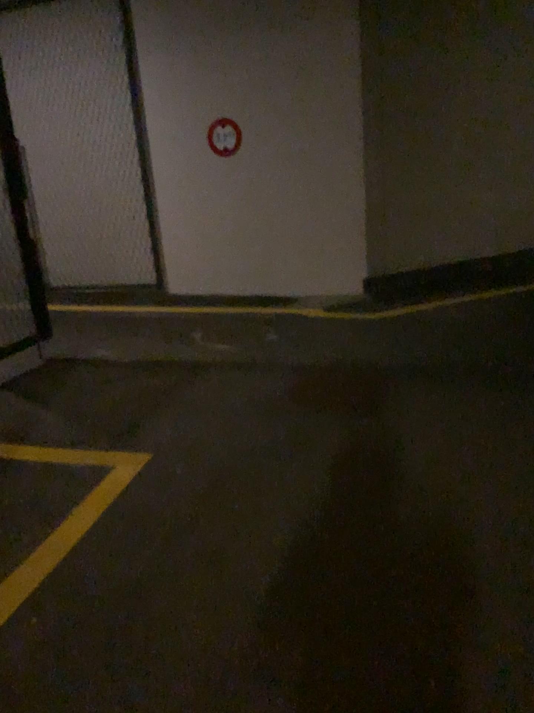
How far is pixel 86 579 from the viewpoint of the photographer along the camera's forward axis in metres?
2.34

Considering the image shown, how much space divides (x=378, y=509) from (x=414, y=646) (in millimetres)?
796

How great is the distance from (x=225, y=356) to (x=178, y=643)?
312 centimetres

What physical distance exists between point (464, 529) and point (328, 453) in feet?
2.94

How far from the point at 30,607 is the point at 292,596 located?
970 mm

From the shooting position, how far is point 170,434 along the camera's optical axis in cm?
356

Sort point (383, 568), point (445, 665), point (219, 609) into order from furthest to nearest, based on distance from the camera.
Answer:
1. point (383, 568)
2. point (219, 609)
3. point (445, 665)

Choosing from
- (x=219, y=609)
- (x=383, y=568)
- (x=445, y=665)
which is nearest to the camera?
(x=445, y=665)

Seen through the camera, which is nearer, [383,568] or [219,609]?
[219,609]

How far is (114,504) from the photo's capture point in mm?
2859

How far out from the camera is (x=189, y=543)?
8.27 ft

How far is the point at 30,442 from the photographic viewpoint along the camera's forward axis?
140 inches

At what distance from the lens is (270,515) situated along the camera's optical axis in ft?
8.77

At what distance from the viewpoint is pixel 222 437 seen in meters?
3.48

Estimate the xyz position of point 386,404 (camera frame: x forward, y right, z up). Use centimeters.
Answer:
(381, 77, -35)

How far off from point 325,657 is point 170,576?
2.35ft

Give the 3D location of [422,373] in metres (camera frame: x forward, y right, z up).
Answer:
(4.29, 1.13, -0.18)

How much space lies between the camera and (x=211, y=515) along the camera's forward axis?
8.88 feet

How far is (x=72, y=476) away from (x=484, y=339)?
11.1ft

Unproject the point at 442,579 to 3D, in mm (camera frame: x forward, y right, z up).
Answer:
(2193, 647, -844)

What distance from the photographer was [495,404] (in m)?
3.66
